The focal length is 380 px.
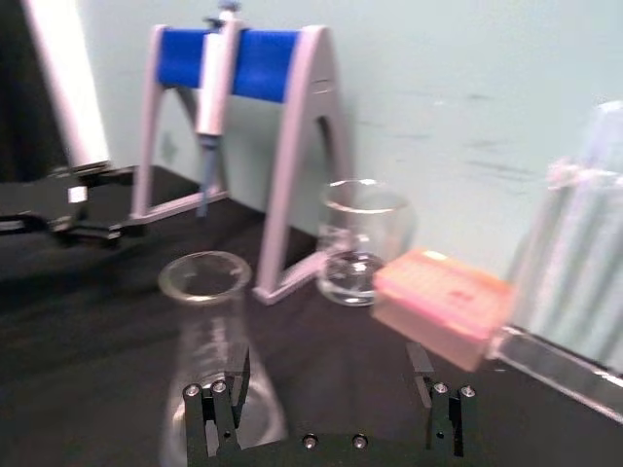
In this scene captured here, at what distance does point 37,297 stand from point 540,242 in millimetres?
520

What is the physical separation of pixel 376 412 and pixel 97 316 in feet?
0.96

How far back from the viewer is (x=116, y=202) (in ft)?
2.13

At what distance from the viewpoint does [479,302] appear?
1.153 ft

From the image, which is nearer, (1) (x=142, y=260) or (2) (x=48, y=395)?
(2) (x=48, y=395)

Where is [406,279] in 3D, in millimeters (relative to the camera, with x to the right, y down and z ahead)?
(97, 46, 384)

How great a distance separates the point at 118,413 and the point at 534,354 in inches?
14.63

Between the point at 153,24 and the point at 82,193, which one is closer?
the point at 82,193

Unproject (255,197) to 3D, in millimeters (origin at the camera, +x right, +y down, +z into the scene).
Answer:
(-90, -62, 646)

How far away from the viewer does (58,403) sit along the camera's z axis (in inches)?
11.93

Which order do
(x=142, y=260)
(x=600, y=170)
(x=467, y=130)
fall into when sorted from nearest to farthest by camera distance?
(x=600, y=170), (x=467, y=130), (x=142, y=260)

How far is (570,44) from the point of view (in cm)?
29.4

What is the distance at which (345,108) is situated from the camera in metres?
0.46

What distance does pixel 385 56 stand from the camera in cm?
40.3

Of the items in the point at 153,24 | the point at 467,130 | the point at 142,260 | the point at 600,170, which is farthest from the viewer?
the point at 153,24

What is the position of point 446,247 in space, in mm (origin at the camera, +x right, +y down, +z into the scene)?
(154, 16, 429)

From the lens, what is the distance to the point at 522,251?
0.37m

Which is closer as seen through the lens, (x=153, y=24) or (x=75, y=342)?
(x=75, y=342)

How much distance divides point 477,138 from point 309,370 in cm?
27.0

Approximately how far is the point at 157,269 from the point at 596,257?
462mm

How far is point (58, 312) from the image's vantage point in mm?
399

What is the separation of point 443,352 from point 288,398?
0.495 feet

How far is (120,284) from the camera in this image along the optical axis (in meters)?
0.45
